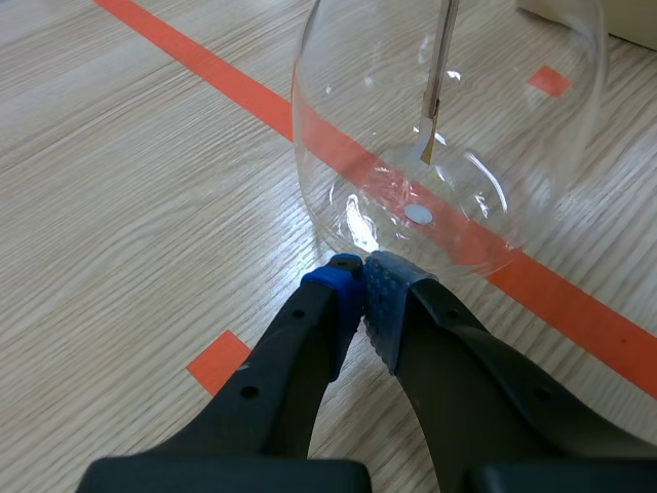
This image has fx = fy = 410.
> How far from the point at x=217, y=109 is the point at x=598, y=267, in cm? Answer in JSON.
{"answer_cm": 20.0}
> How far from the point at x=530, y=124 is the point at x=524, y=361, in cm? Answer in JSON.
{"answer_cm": 16.1}
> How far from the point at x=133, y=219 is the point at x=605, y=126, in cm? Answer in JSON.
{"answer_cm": 22.7}
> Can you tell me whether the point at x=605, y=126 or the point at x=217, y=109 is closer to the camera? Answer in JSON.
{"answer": "point at x=605, y=126"}
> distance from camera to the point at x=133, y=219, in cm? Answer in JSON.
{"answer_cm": 18.5}
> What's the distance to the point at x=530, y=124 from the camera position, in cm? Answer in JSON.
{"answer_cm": 19.6}
